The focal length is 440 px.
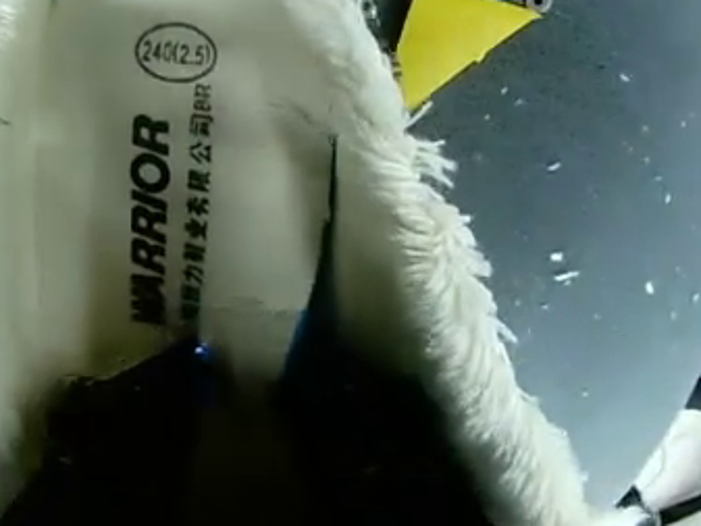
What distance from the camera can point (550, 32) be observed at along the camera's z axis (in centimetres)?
9.2

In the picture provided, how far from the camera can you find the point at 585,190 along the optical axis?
0.109 m

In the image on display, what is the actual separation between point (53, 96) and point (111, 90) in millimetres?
12

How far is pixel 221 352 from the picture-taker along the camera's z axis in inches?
3.84

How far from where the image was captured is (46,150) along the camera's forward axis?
6.9cm

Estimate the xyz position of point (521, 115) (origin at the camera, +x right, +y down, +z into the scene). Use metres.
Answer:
(0.044, -0.034, 0.100)

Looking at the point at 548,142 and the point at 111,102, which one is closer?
the point at 111,102

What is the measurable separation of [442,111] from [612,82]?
0.053 m

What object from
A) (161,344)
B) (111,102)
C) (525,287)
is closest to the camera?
(111,102)

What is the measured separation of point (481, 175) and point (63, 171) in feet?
0.314

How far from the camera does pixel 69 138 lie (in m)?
0.071

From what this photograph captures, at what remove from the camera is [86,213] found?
0.256 feet

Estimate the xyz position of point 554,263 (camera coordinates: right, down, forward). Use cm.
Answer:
(5.9, 0.2, 11.6)

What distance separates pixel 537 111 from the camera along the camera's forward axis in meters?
0.100

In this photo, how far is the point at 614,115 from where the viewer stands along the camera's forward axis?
10.2 centimetres

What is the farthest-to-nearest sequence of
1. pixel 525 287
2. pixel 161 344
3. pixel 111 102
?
pixel 525 287, pixel 161 344, pixel 111 102

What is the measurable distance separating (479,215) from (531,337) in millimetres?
45

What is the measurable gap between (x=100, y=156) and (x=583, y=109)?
0.117 meters

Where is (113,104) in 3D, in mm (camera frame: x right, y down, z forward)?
(-45, -30, 71)

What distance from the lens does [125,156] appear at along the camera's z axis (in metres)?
0.077

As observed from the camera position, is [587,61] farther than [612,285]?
No

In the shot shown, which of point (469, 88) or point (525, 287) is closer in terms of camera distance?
point (469, 88)

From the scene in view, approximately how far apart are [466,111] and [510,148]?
1.5 centimetres
